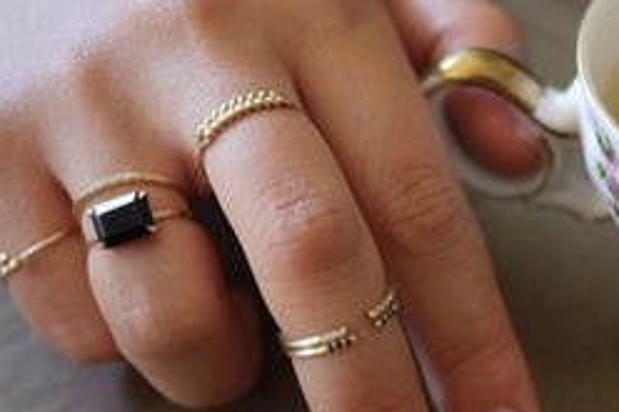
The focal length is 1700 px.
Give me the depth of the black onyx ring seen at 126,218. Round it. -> Around 11 inches.
